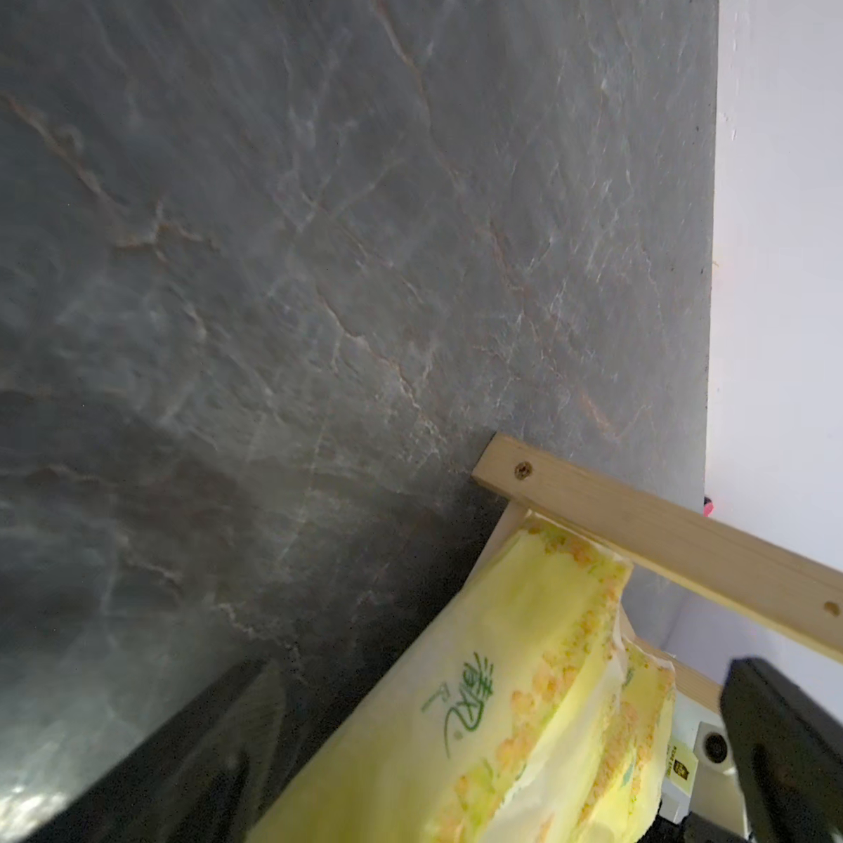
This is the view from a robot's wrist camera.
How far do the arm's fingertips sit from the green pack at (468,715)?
That's about 3 cm.
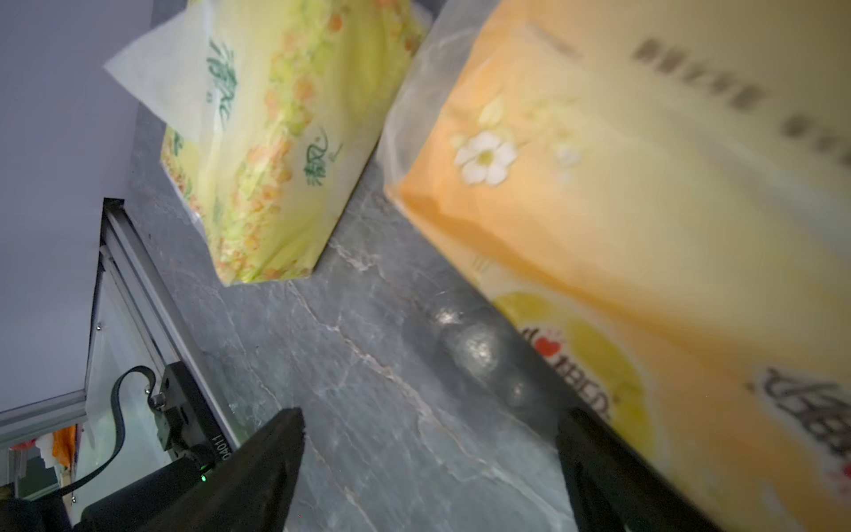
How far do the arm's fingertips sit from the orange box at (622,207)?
That's about 8 cm.
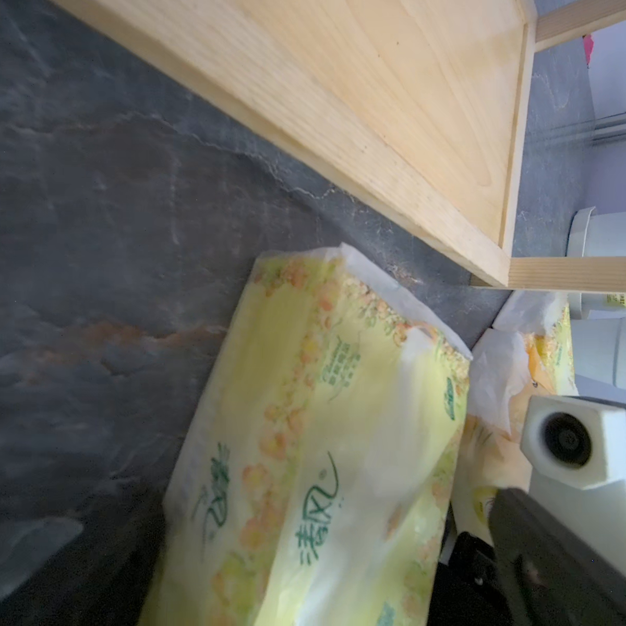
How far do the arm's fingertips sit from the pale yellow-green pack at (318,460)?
That's about 2 cm.
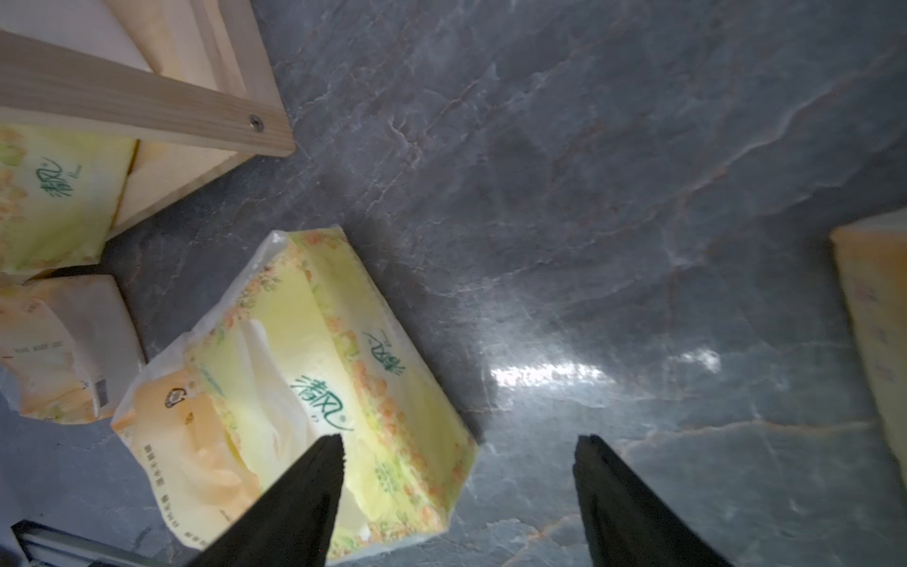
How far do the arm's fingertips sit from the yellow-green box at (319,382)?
That's about 7 cm.
